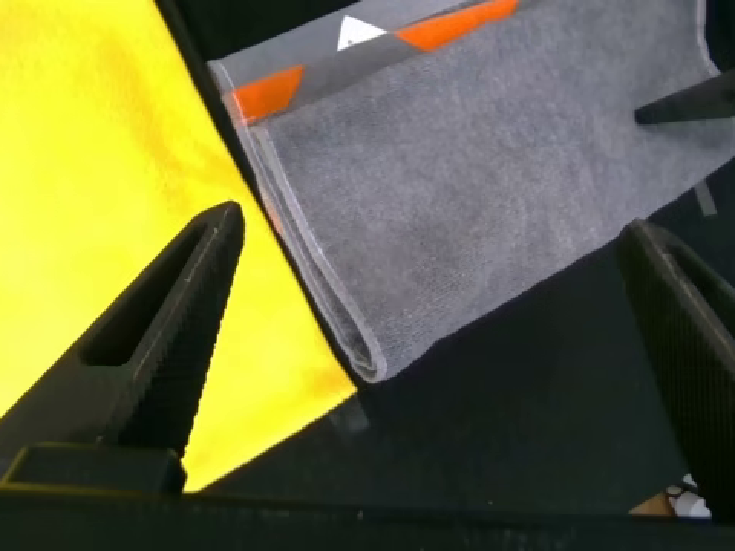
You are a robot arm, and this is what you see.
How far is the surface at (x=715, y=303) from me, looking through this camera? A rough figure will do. About 4 inches.
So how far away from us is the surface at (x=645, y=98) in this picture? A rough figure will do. About 14 inches.
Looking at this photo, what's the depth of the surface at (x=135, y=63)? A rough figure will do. About 10 inches.
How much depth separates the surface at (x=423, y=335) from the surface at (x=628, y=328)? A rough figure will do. About 2 inches.
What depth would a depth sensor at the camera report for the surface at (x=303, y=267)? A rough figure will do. About 10 inches.
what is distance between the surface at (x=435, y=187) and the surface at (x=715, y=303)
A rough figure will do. About 8 inches.
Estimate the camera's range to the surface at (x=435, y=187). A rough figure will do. About 11 inches.
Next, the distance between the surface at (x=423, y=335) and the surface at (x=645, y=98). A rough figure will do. About 9 inches.
